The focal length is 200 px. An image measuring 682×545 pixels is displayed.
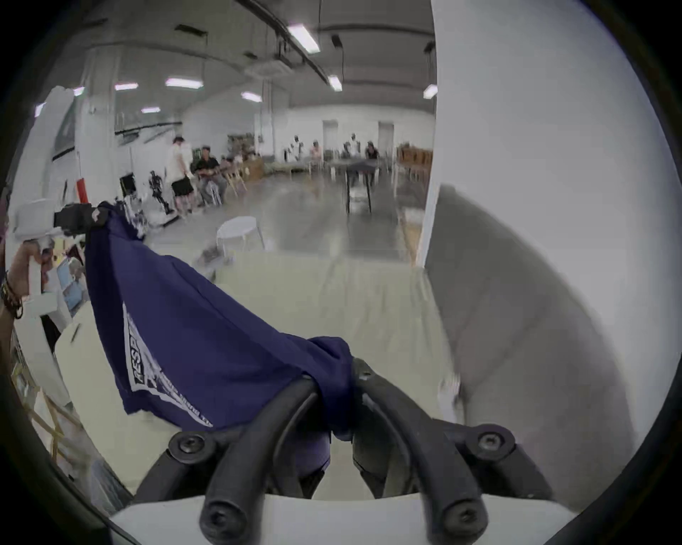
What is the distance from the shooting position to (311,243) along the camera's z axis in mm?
2236

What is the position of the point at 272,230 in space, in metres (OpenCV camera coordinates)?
(-0.902, -0.560, 2.535)

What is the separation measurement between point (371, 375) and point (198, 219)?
168.40 inches

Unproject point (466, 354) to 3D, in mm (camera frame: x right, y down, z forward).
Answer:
(307, 200, 408)

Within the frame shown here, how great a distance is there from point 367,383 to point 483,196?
62.9 cm

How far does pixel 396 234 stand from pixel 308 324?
2078mm

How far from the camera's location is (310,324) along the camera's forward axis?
62.3 centimetres

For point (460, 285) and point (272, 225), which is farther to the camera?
point (272, 225)

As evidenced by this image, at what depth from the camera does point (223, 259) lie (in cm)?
85.9

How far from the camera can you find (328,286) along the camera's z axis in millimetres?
781

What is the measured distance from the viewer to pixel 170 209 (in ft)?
9.972

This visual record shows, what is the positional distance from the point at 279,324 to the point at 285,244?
5.669ft

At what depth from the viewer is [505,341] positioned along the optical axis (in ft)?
0.903

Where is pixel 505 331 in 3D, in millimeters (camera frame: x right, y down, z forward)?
(302, 108, 279)

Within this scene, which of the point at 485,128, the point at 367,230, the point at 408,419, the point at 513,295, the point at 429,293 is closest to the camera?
the point at 408,419

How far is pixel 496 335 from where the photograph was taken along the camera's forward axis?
30.5cm

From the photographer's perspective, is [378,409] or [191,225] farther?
[191,225]

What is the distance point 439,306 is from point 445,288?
0.073m

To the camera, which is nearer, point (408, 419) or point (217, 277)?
point (408, 419)

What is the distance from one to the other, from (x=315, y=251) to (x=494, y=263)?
1.860m

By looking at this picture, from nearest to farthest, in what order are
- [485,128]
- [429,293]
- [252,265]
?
[485,128] → [429,293] → [252,265]

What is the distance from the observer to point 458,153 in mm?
640

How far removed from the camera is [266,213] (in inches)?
124.35
